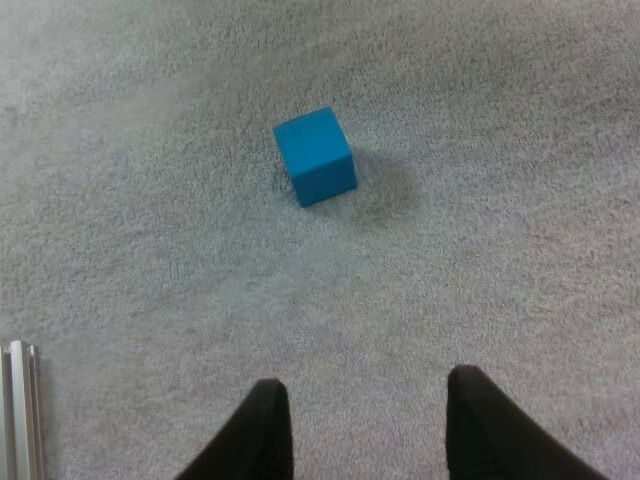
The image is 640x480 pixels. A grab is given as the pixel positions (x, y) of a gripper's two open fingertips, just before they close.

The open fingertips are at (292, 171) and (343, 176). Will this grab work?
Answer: No

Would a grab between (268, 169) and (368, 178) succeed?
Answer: Yes

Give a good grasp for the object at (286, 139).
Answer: [[273, 184], [364, 150]]

